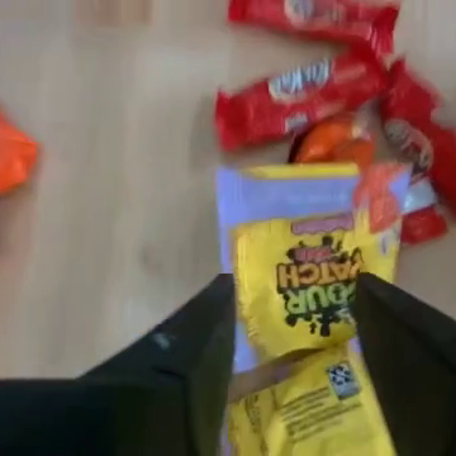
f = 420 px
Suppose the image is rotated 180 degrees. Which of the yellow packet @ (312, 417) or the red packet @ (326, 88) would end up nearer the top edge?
the yellow packet
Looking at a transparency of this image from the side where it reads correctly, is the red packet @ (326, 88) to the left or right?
right
